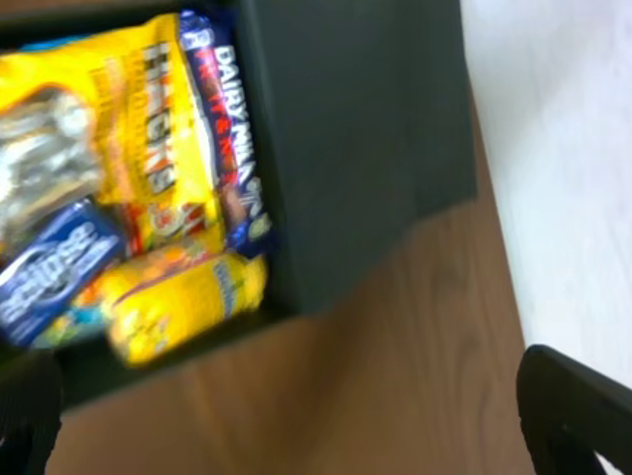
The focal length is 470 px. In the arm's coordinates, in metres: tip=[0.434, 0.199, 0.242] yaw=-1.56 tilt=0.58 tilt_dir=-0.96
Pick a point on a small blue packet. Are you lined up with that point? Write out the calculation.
Small blue packet: pixel (29, 293)
Where the gripper would land: (119, 236)
Gap right in the picture ≈ -0.047 m
Gap up in the picture ≈ -0.027 m
Picture right, in the arm's axes = (cos(yaw), sin(yaw)) = (cos(-1.56), sin(-1.56)) = (0.011, -1.000)
Picture up, in the arm's axes = (-sin(yaw), cos(yaw)) = (1.000, 0.011)
Move = gap right × picture right + gap up × picture up = -0.047 × (0.011, -1.000) + (-0.027) × (1.000, 0.011) = (-0.028, 0.047) m
New position = tip + move = (0.434, 0.199) + (-0.028, 0.047) = (0.406, 0.246) m
Length of the move = √((-0.028)² + 0.047²) = 0.055 m
Lined up (within 0.02 m)? 0.055 ≥ 0.02, so no
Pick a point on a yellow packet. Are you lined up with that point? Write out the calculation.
Yellow packet: pixel (165, 312)
Where the gripper would land: (119, 236)
Gap right in the picture ≈ 0.019 m
Gap up in the picture ≈ -0.040 m
Picture right, in the arm's axes = (cos(yaw), sin(yaw)) = (cos(-1.56), sin(-1.56)) = (0.011, -1.000)
Picture up, in the arm's axes = (-sin(yaw), cos(yaw)) = (1.000, 0.011)
Move = gap right × picture right + gap up × picture up = 0.019 × (0.011, -1.000) + (-0.040) × (1.000, 0.011) = (-0.040, -0.019) m
New position = tip + move = (0.434, 0.199) + (-0.040, -0.019) = (0.394, 0.180) m
Length of the move = √((-0.040)² + (-0.019)²) = 0.044 m
Lined up (within 0.02 m)? 0.044 ≥ 0.02, so no
